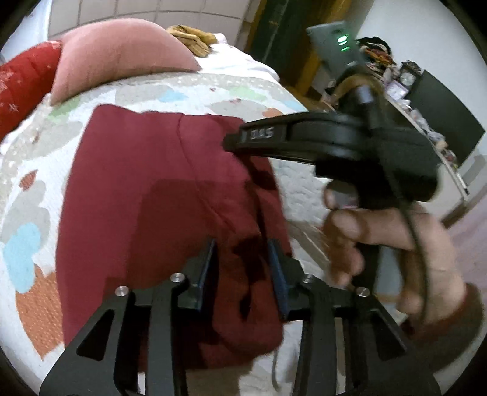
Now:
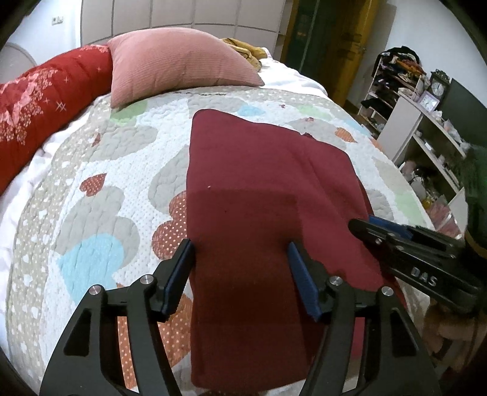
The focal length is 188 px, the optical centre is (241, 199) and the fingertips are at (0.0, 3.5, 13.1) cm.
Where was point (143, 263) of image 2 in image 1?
[50, 246]
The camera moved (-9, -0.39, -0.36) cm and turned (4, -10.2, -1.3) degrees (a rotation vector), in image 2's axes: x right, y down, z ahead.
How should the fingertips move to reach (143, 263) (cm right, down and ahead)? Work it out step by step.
Same point in image 1: (50, 246)
Lens distortion: too large to triangulate
Depth by eye: about 14.9 cm
Right of the camera: about -9.0 cm
Down from the camera: about 5.9 cm
From the fingertips = (right, down, depth) - fingertips = (-9.0, 5.9, 14.9) - (0.0, 3.5, 13.1) = (-9.0, 2.4, 1.8) cm
Is that point where the fingertips would close? no
